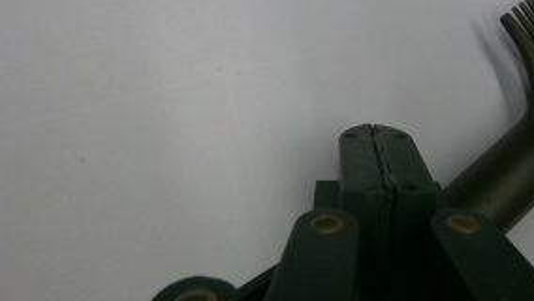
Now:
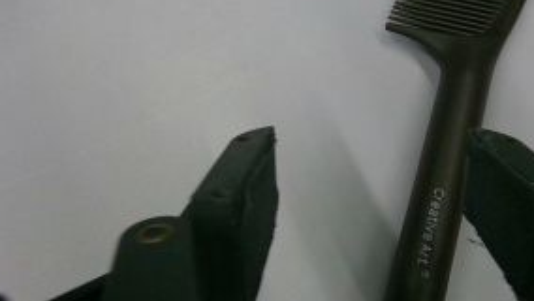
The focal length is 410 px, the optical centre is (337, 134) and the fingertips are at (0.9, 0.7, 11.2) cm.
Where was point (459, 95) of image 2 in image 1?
[526, 155]
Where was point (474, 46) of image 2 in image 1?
out of view
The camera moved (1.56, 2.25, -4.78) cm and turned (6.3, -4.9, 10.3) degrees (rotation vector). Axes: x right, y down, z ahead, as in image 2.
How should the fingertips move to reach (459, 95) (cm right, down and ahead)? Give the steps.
Match in image 1: (526, 155)
Lens distortion: small
With the camera's turn undone = (526, 155) rotated by (-6.3, 4.9, -10.3) degrees = (577, 163)
Parallax in x = 577 − 459 = 118 px
Pixels from centre = 577 − 337 = 240 px
Depth = (focal length × move right − pixels from centre × move ahead) / parallax = (410 × 1.56 − 240 × (-4.78)) / 118 = (639.6 − (-1147.2)) / 118 = 1786.8 / 118 = 15.1 cm
Right of the camera = (x − centre x) × depth / focal length = (459 − 337) × 15.1 / 410 = 4.5 cm
Down from the camera = (y − centre y) × depth / focal length = (95 − 134) × 15.1 / 410 = -1.4 cm
Offset = (right, down, depth) − fingertips = (4.5, -1.4, 15.1) − (0.9, 0.7, 11.2) = (3.6, -2.1, 3.9) cm
Between the fingers? no
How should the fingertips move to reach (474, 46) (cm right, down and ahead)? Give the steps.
Match in image 1: out of view, so can't triangulate
Estimated depth ≈ 15.4 cm
Right of the camera = (x − centre x) × depth / focal length = (474 − 337) × 15.4 / 410 = 5.1 cm
Down from the camera = (y − centre y) × depth / focal length = (46 − 134) × 15.4 / 410 = -3.3 cm
Offset = (right, down, depth) − fingertips = (5.1, -3.3, 15.4) − (0.9, 0.7, 11.2) = (4.2, -4.0, 4.2) cm
Between the fingers? no
